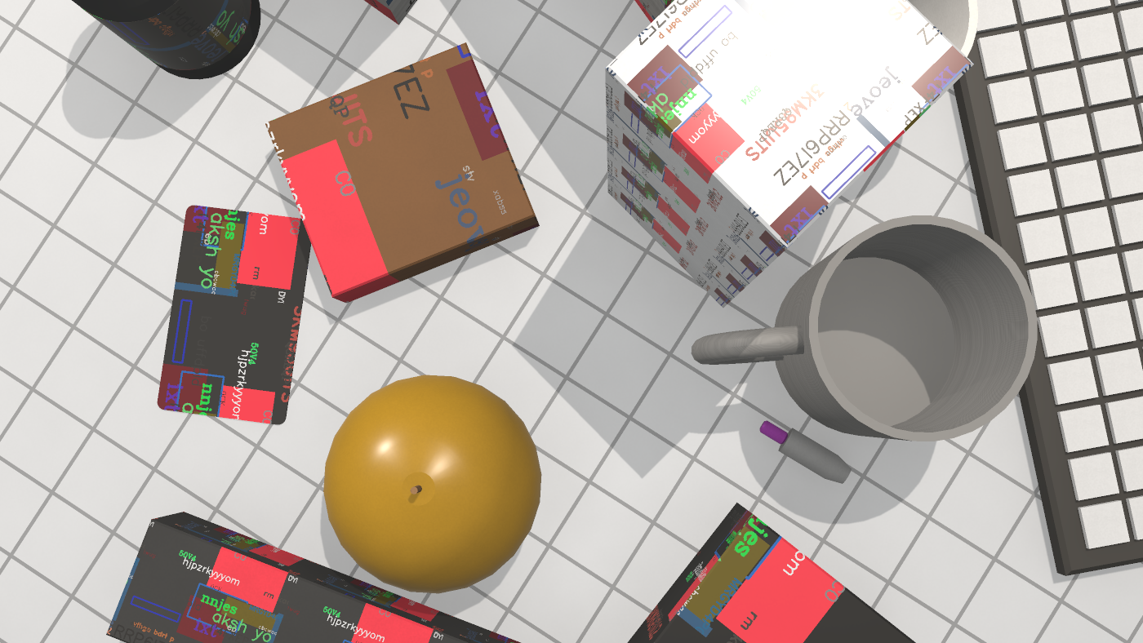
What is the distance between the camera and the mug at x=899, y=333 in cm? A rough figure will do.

~52 centimeters

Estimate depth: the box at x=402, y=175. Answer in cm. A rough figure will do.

~51 centimeters

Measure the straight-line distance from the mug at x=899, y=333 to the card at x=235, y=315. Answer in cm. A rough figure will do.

~27 centimeters

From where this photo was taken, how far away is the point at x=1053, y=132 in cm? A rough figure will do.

~51 centimeters

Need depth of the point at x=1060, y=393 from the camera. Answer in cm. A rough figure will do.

~51 centimeters

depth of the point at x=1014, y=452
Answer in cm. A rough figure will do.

~52 centimeters

